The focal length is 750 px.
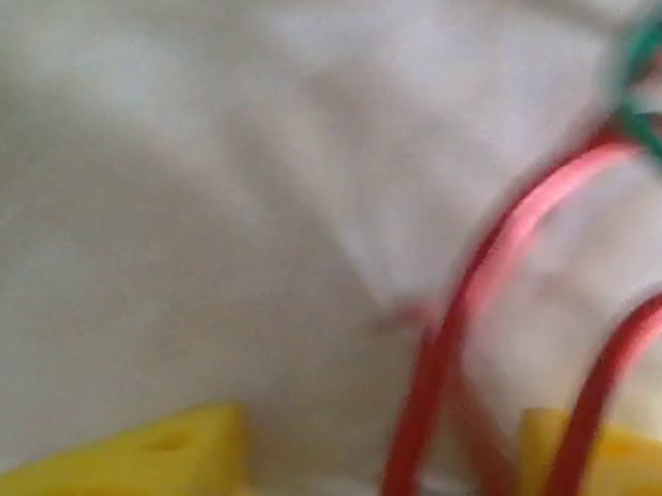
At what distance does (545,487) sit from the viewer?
0.260ft

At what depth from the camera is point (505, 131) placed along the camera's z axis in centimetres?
9.3

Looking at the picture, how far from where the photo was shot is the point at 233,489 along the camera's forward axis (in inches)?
3.52

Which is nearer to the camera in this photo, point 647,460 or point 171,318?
point 647,460

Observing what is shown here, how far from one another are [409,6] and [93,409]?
0.213ft

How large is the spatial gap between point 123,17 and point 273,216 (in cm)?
3.1

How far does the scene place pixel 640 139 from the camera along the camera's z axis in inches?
3.64

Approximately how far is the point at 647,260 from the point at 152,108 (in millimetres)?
66

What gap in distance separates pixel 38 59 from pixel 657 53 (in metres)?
0.08

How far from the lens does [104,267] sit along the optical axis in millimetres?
97

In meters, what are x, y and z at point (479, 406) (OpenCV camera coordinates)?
(0.019, 0.020, 0.097)

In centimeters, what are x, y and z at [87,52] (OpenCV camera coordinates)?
(-3.1, -2.5, 9.4)

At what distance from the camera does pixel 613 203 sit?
0.306 ft

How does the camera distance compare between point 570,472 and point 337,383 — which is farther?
point 337,383

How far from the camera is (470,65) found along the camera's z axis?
0.303 ft

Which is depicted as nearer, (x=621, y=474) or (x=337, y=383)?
(x=621, y=474)

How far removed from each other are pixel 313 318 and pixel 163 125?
31mm

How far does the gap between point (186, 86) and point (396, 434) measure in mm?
52

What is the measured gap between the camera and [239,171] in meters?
0.10

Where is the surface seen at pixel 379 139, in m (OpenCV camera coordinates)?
(0.006, -0.014, 0.094)

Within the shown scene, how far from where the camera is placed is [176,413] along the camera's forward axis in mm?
98
